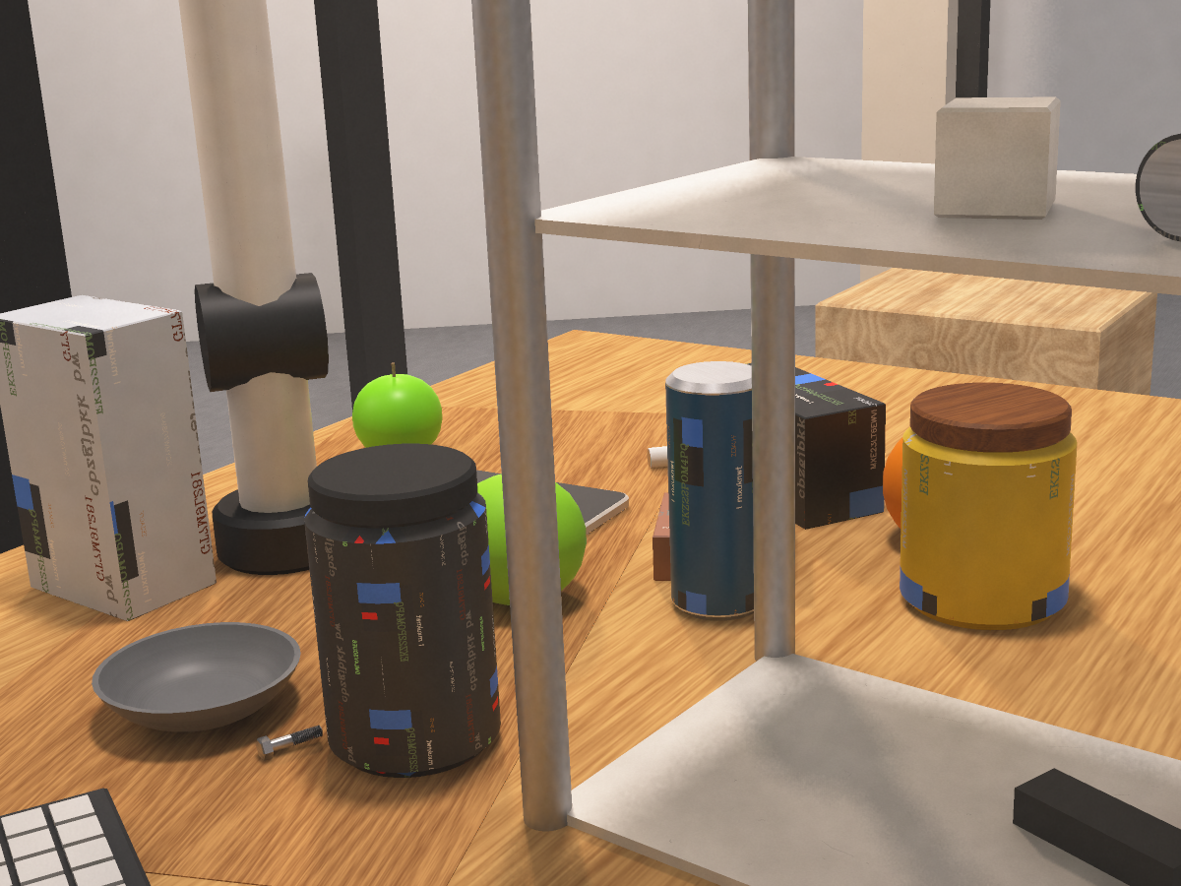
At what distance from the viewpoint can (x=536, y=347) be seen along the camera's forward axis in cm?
57.5

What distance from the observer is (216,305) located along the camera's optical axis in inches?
34.47

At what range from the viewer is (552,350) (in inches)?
55.54

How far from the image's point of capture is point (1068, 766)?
65.9 cm

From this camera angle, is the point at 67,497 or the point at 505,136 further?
the point at 67,497

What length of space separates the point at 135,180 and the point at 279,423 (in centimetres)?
353.8

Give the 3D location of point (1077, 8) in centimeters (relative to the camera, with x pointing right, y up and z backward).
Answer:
(135.7, 121.2, -424.5)

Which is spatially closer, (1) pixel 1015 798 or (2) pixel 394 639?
(1) pixel 1015 798

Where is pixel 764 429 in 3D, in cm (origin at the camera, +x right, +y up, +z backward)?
(8.4, 0.6, -73.6)

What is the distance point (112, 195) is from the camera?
4.207m

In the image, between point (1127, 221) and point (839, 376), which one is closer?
point (1127, 221)

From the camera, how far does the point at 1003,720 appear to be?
0.700 metres

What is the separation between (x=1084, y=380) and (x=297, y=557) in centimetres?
132.1

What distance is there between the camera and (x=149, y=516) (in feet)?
2.820

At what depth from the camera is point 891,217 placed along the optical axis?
1.752 ft

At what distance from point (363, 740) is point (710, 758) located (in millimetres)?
154

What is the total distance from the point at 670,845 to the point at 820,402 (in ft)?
1.345
